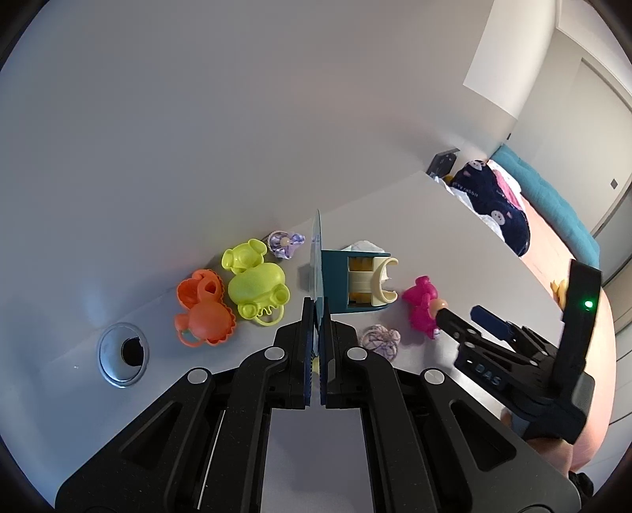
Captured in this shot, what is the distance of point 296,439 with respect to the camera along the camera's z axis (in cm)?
15.9

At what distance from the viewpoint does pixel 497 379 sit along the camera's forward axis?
0.347 feet

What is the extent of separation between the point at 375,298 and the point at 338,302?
2.1 centimetres

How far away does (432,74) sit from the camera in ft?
0.785

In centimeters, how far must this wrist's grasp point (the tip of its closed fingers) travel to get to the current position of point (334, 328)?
3.3

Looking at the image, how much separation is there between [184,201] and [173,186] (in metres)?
0.018

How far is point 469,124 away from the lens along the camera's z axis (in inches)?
19.06

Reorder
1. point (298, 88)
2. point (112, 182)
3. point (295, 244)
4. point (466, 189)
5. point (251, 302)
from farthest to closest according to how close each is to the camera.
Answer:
point (466, 189)
point (295, 244)
point (251, 302)
point (298, 88)
point (112, 182)

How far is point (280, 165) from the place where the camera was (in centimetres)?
21.2

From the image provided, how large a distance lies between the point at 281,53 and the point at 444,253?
327 mm

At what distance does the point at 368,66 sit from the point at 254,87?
0.117 meters

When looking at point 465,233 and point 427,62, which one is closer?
point 427,62

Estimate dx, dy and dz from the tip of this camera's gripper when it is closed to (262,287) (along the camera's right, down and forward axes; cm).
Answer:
(-4.8, -0.4, 8.2)

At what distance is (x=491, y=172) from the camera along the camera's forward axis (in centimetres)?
53.2

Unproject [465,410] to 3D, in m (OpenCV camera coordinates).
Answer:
(0.044, 0.047, 0.051)

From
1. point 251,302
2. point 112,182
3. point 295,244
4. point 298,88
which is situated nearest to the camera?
point 112,182

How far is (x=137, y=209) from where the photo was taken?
13.7cm

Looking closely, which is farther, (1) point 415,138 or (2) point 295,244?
(1) point 415,138

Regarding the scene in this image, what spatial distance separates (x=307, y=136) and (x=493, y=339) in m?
0.328

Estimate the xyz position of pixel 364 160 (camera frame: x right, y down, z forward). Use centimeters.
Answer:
(6.2, -12.1, 30.0)

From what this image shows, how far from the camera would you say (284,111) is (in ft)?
0.550

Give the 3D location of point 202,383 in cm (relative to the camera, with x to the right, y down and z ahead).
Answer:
(-3.6, 4.1, 6.3)

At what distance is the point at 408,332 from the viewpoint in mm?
241

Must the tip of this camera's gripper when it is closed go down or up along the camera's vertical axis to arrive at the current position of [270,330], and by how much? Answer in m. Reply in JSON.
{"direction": "down", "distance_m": 0.037}

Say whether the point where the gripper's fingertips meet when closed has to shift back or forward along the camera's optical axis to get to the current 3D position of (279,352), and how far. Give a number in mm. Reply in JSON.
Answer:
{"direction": "back", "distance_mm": 52}

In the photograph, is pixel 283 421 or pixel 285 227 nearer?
pixel 283 421

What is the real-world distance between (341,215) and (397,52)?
22.6 centimetres
